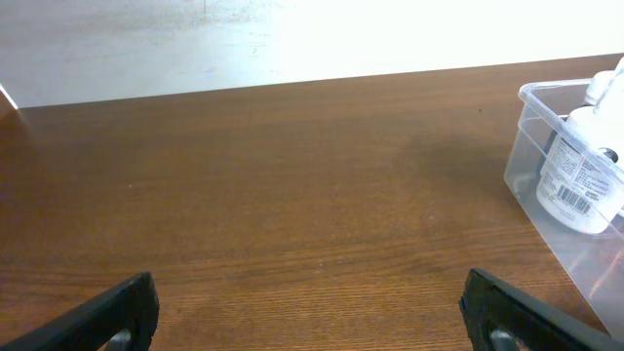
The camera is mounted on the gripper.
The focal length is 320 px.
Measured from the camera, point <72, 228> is 0.336m away.
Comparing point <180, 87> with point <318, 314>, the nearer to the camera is point <318, 314>.
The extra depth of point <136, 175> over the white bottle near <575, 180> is 0.168m.
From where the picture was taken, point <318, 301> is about 0.248m away.
